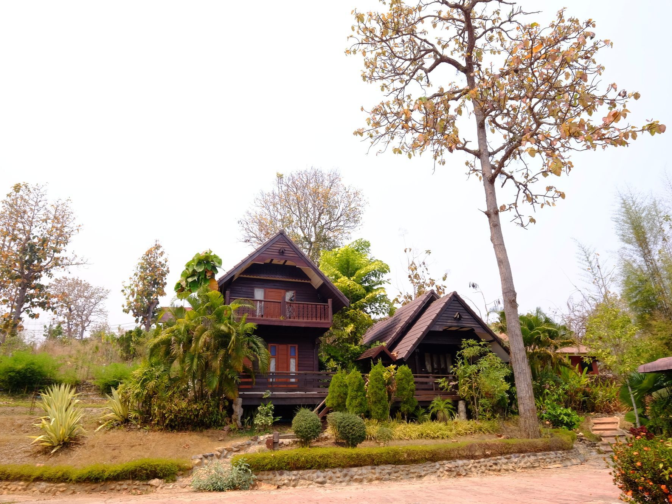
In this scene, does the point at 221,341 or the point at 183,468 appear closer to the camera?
the point at 183,468

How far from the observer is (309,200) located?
102 feet

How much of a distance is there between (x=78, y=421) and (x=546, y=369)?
18.0 m

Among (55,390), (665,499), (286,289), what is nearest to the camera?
(665,499)

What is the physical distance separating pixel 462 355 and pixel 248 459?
11.7 m

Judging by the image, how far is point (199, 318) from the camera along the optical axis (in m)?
15.1

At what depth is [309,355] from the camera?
19.8 metres

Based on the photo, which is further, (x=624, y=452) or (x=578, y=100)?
(x=578, y=100)

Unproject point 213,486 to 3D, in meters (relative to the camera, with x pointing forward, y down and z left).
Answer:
(10.28, 5.43, 2.83)

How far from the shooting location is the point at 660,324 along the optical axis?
1936cm

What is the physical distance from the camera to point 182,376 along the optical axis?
1457cm

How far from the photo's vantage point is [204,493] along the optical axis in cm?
997

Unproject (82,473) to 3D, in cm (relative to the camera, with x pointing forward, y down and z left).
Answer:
(1023, 511, 583)

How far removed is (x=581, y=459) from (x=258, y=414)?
10.9m

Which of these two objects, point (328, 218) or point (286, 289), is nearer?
point (286, 289)

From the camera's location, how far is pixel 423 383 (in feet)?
59.3

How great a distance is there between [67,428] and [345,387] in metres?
8.38

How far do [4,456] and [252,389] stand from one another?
7.39m

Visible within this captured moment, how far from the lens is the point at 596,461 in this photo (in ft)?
47.4

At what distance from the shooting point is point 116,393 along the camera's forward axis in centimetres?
1480

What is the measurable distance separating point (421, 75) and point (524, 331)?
1173 centimetres

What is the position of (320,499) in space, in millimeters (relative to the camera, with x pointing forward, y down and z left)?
(8950, 5023, 312)

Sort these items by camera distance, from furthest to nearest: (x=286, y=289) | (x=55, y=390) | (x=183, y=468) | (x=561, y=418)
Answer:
(x=286, y=289) > (x=561, y=418) > (x=55, y=390) > (x=183, y=468)
